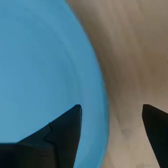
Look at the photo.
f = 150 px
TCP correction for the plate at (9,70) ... Left 101 mm, then up 18 mm
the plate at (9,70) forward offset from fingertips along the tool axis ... 51 mm
